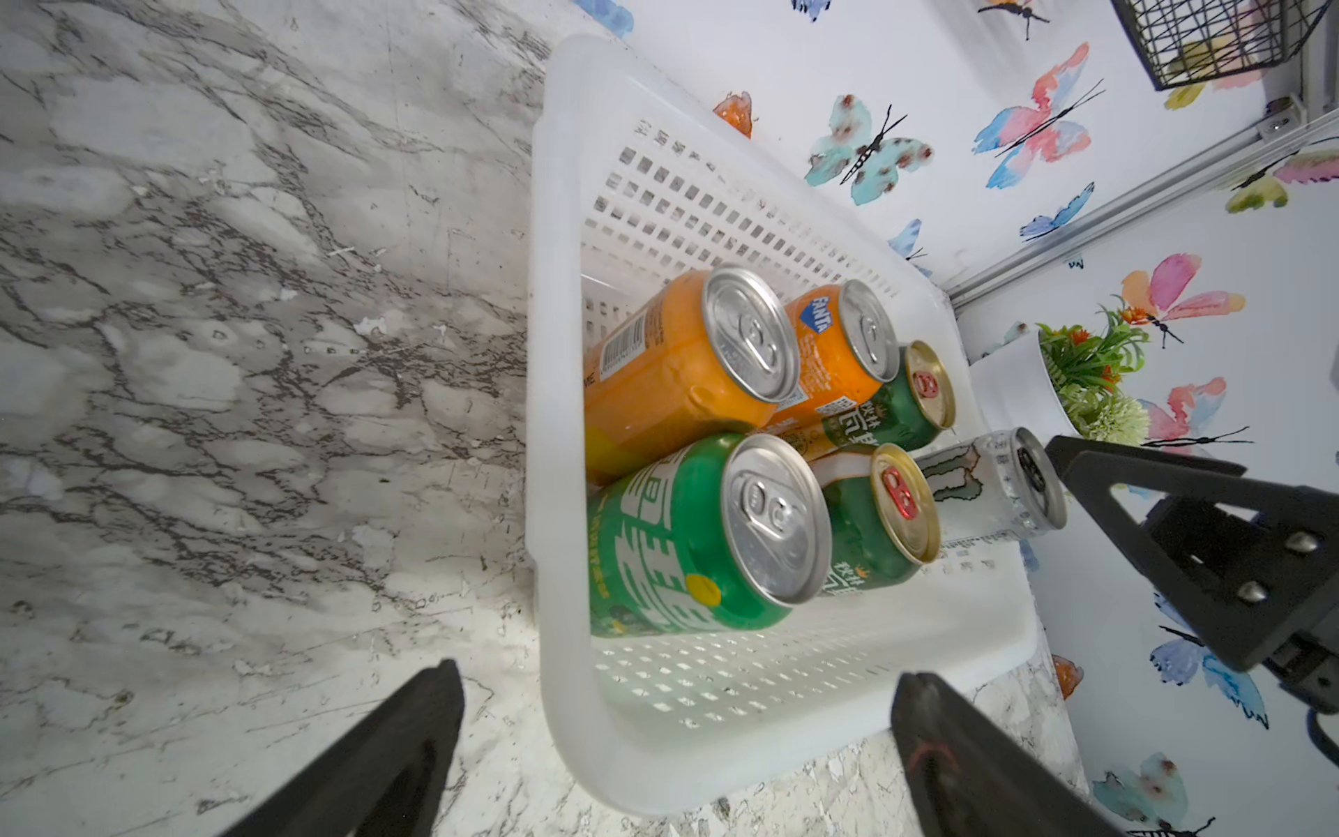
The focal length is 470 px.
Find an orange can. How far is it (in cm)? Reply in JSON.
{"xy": [839, 315], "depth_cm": 23.2}
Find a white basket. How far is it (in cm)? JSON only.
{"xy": [681, 719], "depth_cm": 14.7}
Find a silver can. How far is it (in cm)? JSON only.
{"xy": [992, 478], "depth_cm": 23.7}
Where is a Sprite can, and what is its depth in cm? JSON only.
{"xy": [708, 533], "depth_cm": 14.1}
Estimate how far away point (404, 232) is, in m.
0.23
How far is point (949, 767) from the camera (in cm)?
7.7
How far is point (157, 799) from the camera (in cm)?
13.3
